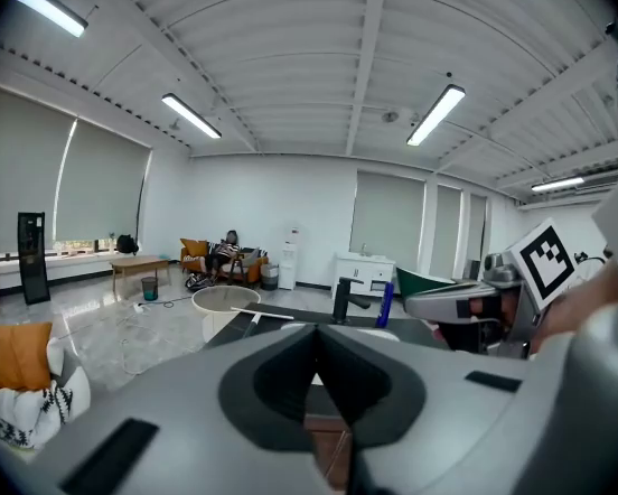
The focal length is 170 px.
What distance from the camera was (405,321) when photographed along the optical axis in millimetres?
669

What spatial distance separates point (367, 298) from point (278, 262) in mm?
1859

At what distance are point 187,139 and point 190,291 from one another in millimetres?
3159

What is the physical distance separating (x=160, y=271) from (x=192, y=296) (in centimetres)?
108.9

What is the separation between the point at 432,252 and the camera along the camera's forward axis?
313.6cm

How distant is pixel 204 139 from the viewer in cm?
288.5

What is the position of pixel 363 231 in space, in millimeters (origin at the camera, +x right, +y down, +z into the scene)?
(1079, -323, 3248)

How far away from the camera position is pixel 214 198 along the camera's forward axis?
3382mm

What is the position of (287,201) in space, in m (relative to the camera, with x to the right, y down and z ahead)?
(-0.434, -0.920, 3.253)

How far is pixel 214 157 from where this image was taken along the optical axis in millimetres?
3340

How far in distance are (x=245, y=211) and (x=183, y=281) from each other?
1.80m

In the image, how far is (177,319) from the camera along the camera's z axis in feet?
4.98

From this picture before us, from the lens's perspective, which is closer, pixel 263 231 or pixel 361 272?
pixel 361 272

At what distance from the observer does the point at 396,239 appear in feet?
10.53

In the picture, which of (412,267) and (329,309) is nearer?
(329,309)

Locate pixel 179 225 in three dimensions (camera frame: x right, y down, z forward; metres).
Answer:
(-3.100, -0.513, 3.478)

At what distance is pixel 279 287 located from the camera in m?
3.05

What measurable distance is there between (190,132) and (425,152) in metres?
4.57

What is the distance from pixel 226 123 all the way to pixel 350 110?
188.3 centimetres

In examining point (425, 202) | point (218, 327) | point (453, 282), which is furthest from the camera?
point (425, 202)

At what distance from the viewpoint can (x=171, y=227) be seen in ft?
10.73

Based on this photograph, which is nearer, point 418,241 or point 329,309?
point 329,309

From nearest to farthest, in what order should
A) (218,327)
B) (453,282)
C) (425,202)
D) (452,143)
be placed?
1. (218,327)
2. (452,143)
3. (453,282)
4. (425,202)
